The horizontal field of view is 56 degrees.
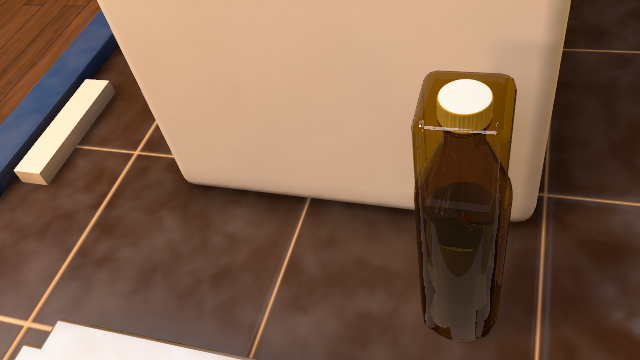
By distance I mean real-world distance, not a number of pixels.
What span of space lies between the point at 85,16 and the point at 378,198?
2.694 metres

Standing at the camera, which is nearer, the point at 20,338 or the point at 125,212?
the point at 20,338

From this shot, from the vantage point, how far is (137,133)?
0.802 meters

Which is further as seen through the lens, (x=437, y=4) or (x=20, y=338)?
(x=20, y=338)

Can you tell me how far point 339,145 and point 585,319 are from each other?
273 millimetres

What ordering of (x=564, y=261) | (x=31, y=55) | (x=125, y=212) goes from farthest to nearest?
(x=31, y=55), (x=125, y=212), (x=564, y=261)

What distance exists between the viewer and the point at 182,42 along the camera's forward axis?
53.7 centimetres

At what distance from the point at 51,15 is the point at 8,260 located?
2.634 m

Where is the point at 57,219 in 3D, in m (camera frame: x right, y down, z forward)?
(-0.315, 0.047, 0.719)

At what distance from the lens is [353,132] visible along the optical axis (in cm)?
56.4

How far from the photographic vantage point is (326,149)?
59.3 centimetres

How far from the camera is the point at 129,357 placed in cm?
53.6

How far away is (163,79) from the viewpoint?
581 mm

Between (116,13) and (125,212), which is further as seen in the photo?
(125,212)

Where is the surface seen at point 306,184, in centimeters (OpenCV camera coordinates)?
(-1.5, 0.5, 64.5)

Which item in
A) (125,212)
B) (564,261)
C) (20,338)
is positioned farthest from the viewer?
(125,212)

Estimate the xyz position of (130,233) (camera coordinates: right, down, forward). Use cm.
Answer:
(-21.7, 6.1, 68.5)

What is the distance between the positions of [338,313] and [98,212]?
32.8 centimetres

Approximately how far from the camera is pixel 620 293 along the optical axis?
542 millimetres

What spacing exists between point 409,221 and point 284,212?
139 mm

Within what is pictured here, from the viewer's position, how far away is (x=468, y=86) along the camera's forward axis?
14.64 inches

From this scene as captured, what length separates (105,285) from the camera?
0.641m

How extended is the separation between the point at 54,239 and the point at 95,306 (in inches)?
4.80
